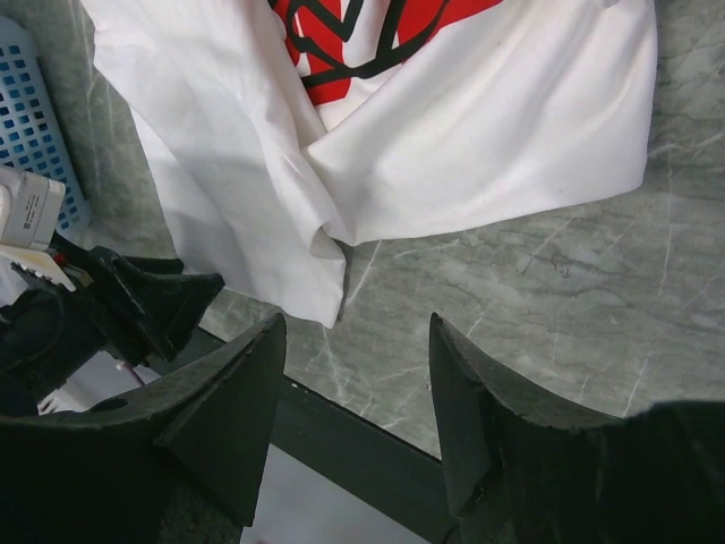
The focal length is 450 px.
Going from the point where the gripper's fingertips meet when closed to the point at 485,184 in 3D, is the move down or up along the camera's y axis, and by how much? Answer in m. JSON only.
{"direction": "up", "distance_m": 0.060}

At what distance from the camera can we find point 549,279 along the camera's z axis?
227 millimetres

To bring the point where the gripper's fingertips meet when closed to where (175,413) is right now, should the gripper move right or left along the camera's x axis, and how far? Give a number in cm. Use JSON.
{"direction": "left", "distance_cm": 2.6}

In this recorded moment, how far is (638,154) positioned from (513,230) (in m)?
0.068

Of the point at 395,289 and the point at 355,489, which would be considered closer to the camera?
the point at 395,289

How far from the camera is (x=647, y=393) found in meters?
0.228

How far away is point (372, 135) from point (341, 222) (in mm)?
60

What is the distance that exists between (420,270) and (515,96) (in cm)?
11.6

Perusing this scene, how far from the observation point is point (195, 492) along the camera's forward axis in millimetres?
76

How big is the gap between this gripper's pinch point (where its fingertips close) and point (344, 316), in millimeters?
180

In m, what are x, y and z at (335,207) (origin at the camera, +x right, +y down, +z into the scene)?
(-0.020, -0.035, 0.253)

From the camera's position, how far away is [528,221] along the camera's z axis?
21.8 centimetres

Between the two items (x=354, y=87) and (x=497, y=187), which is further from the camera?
(x=354, y=87)

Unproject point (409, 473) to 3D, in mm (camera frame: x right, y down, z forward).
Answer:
(32, 172, 376)

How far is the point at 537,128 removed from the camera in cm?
19.0

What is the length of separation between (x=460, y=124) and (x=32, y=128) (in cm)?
38.3

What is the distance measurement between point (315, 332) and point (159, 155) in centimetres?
18.9

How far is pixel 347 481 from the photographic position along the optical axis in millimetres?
439

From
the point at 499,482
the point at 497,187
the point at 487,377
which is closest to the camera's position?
the point at 499,482

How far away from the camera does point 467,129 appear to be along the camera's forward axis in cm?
20.9

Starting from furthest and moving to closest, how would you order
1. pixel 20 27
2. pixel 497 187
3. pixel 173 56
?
pixel 20 27 > pixel 173 56 > pixel 497 187

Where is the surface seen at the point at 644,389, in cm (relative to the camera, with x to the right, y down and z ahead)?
(14.1, 6.2, 22.8)

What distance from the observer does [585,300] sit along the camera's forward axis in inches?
8.75

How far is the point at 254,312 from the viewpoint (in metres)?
0.391

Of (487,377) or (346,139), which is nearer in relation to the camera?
(487,377)

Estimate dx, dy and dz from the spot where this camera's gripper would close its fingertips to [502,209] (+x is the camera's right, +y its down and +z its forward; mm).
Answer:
(67, -47, 61)

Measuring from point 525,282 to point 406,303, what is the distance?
81mm
